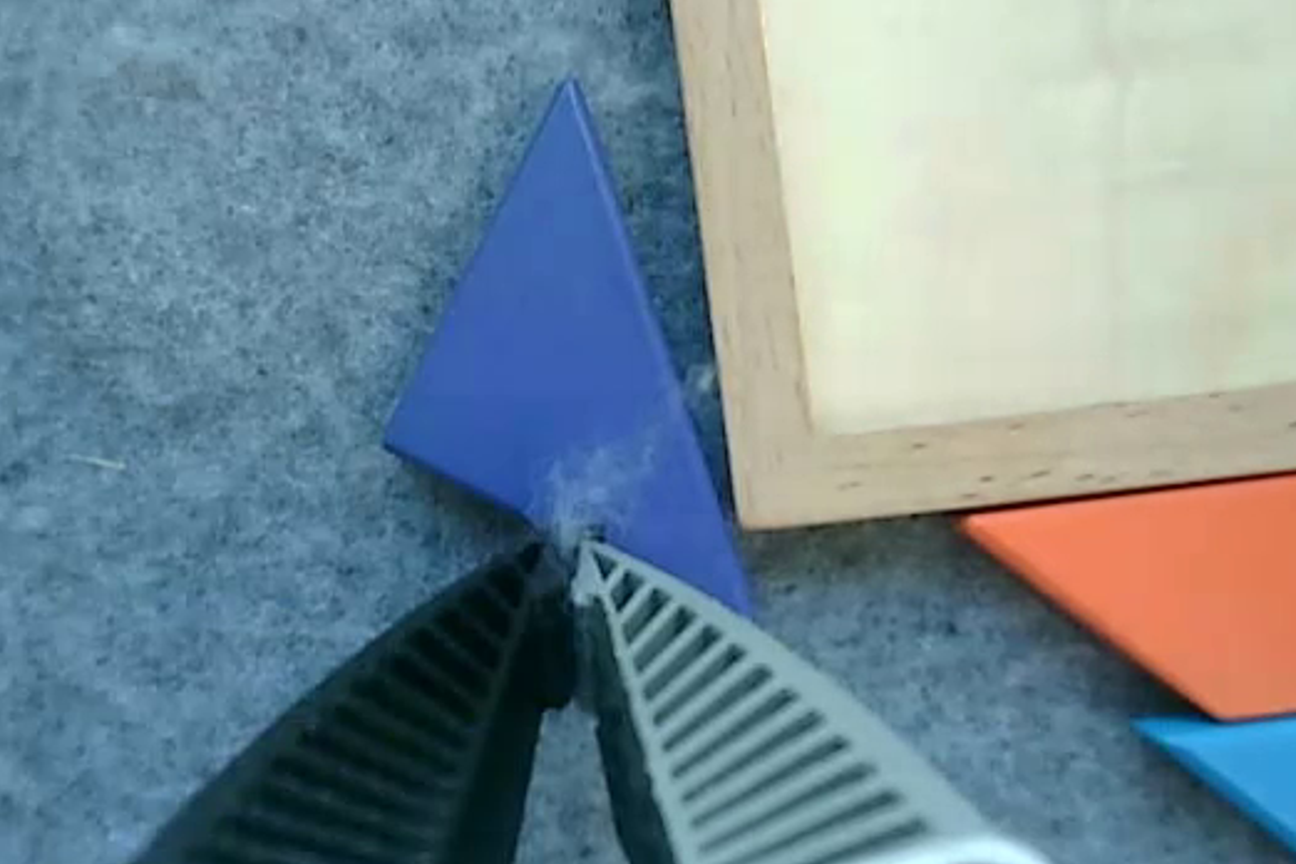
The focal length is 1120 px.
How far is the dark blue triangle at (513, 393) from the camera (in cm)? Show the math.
Actual size: about 3.2 cm
Edges: (386, 437), (664, 343)
Size in pixels = sqrt((664 - 386)^2 + (437 - 343)^2) = 293 px
Distance = focal length * actual size / size in pixels = 1120 * 3.2 / 293 = 12.2 cm
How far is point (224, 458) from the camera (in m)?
0.132
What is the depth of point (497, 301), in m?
0.123
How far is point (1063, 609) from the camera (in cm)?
12.5
